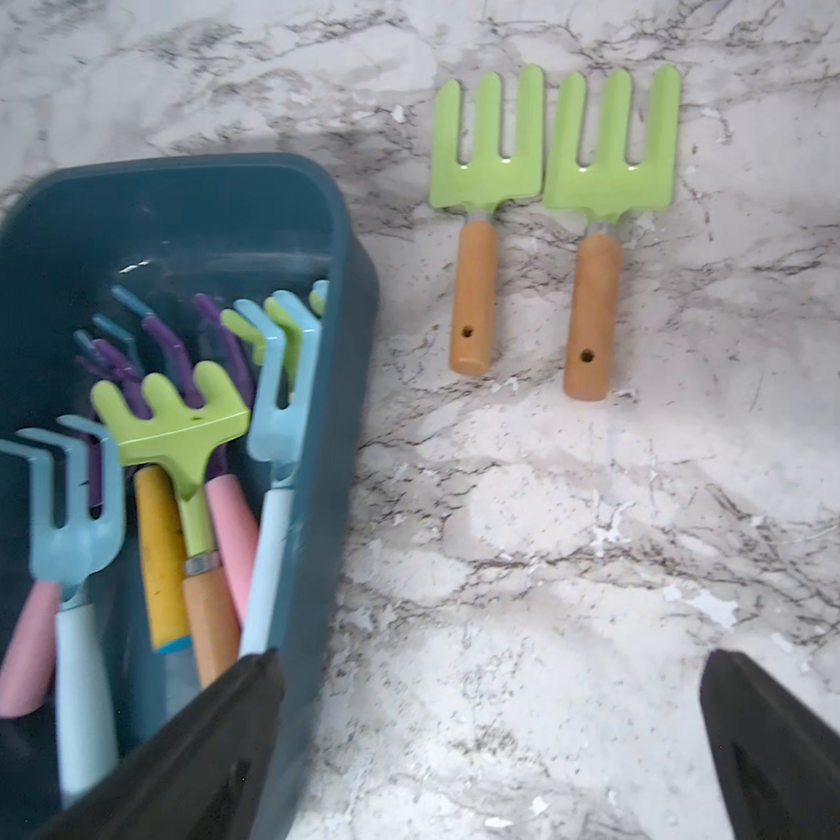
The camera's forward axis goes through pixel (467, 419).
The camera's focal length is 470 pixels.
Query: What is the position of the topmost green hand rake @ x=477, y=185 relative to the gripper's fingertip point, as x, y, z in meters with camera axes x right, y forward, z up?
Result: (-0.001, 0.190, 0.182)
